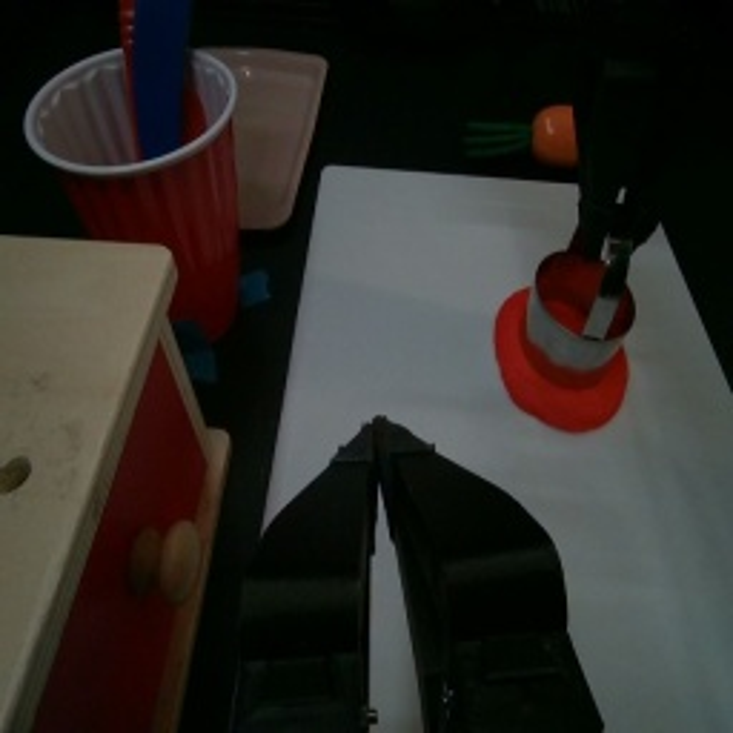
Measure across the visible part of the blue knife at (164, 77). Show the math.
True size ~ 2.5 cm
Edge pixels: (134, 76), (185, 79)
Size in pixels = sqrt((185 - 134)**2 + (79 - 76)**2) = 51 px
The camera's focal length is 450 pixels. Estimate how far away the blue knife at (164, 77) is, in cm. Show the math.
Distance from the camera = focal length * true size / size in pixels = 450 * 2.5 / 51 = 22.1 cm
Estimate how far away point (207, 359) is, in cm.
27.5
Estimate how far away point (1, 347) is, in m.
0.143
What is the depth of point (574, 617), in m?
0.206
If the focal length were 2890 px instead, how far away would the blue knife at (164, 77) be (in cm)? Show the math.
Distance from the camera = focal length * true size / size in pixels = 2890 * 2.5 / 51 = 141.7 cm
